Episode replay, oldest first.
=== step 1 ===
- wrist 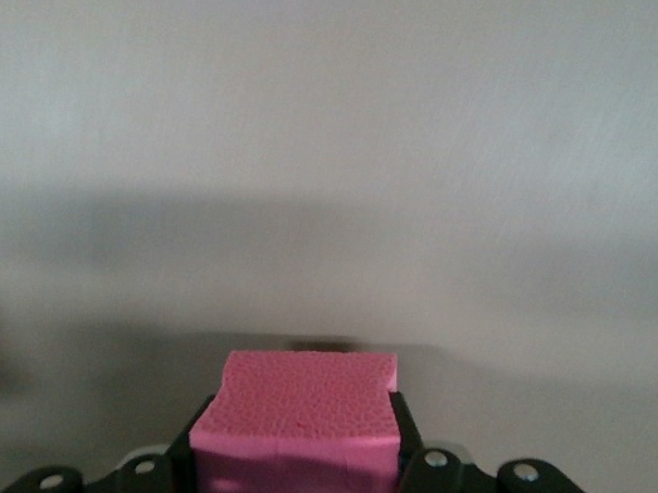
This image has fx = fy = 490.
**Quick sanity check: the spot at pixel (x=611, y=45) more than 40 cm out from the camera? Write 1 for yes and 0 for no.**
0

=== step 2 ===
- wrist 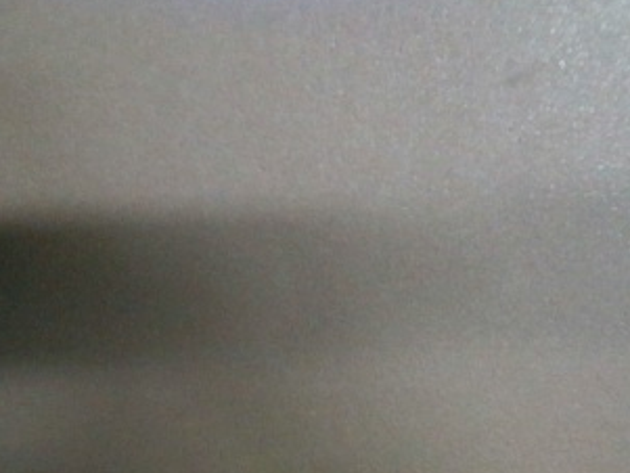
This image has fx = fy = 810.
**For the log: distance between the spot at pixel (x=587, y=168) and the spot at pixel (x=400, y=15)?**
4.5 cm

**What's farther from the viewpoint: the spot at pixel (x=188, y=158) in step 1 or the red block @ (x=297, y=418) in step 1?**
the spot at pixel (x=188, y=158) in step 1

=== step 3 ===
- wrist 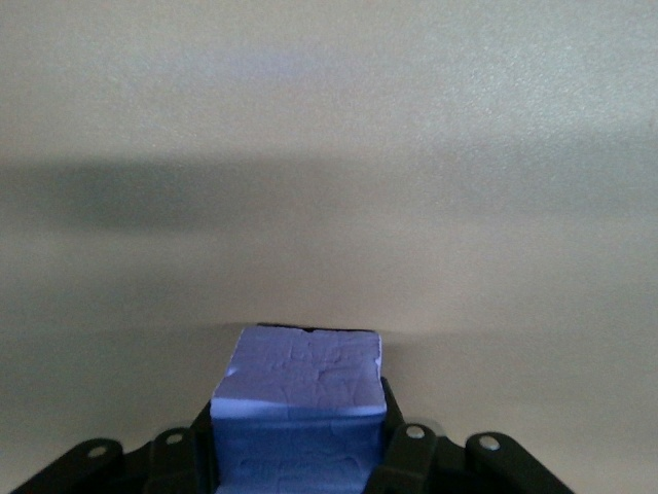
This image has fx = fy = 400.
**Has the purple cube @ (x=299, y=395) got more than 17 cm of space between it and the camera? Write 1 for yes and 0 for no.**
0

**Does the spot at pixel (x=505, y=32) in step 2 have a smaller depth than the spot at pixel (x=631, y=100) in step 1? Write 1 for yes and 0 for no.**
1

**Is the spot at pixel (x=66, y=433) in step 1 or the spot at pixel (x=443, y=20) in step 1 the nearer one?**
the spot at pixel (x=443, y=20) in step 1

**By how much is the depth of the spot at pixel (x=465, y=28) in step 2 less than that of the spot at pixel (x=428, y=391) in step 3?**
2.9 cm

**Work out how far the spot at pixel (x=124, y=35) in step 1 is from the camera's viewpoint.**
19.3 cm

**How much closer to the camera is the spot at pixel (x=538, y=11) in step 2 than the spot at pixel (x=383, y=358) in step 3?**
2.7 cm

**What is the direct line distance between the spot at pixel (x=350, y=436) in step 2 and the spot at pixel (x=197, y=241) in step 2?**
4.8 cm

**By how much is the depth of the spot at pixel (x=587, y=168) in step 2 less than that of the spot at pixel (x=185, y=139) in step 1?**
4.4 cm

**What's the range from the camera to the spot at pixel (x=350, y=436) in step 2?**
16.0 cm

